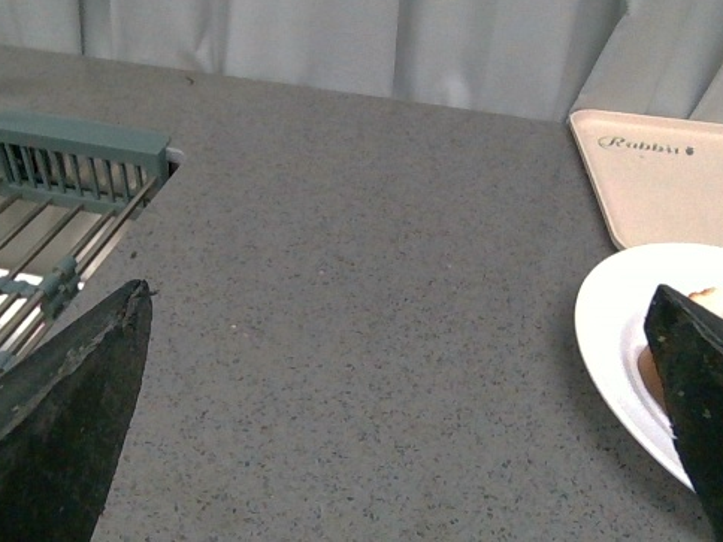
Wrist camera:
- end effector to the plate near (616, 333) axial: 8.1 in
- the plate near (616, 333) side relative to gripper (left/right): right
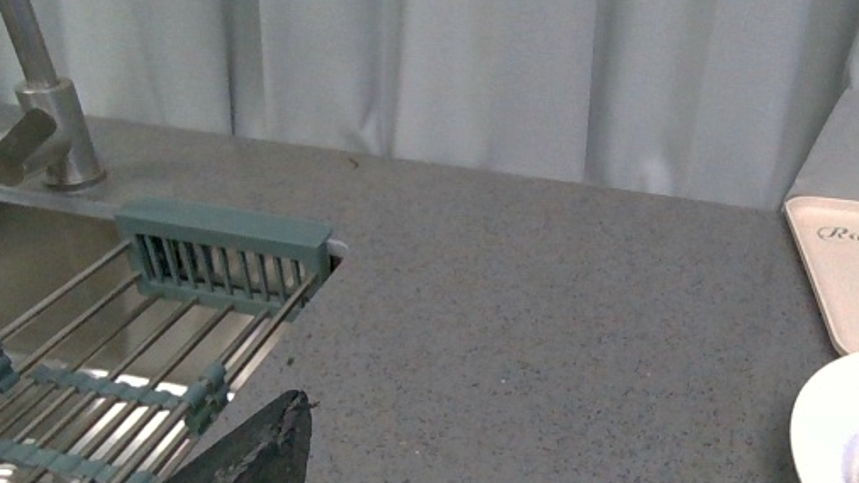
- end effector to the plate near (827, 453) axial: 7.9 in
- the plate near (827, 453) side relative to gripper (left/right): right
